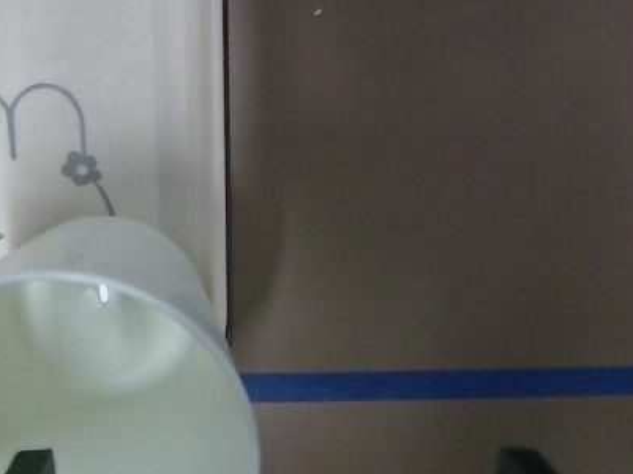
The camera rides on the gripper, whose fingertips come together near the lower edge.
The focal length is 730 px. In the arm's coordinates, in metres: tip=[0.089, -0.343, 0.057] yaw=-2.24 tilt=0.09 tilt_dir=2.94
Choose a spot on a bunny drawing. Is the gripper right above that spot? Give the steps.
Bunny drawing: at (11, 176)
Where the gripper would land: (260, 349)
Offset right in the picture ≈ -0.070 m
Offset up in the picture ≈ 0.057 m
Picture right, in the arm's axes = (cos(yaw), sin(yaw)) = (cos(-2.24), sin(-2.24)) = (-0.620, -0.784)
Picture up, in the arm's axes = (-sin(yaw), cos(yaw)) = (0.784, -0.620)
Move = offset right × picture right + offset up × picture up = -0.070 × (-0.620, -0.784) + 0.057 × (0.784, -0.620) = (0.088, 0.020) m
New position = tip + move = (0.089, -0.343) + (0.088, 0.020) = (0.177, -0.323) m
Length of the move = √(0.088² + 0.020²) = 0.090 m
Lined up (within 0.02 m)? 0.090 ≥ 0.02, so no
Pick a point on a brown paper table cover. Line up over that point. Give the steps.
Brown paper table cover: at (475, 105)
Where the gripper would land: (260, 349)
Offset right in the picture ≈ 0.063 m
Offset up in the picture ≈ 0.074 m
Picture right, in the arm's axes = (cos(yaw), sin(yaw)) = (cos(-2.24), sin(-2.24)) = (-0.620, -0.784)
Picture up, in the arm's axes = (-sin(yaw), cos(yaw)) = (0.784, -0.620)
Move = offset right × picture right + offset up × picture up = 0.063 × (-0.620, -0.784) + 0.074 × (0.784, -0.620) = (0.019, -0.095) m
New position = tip + move = (0.089, -0.343) + (0.019, -0.095) = (0.108, -0.438) m
Length of the move = √(0.019² + (-0.095)²) = 0.097 m
Lined up to begin with (within 0.02 m)? 0.097 ≥ 0.02, so no
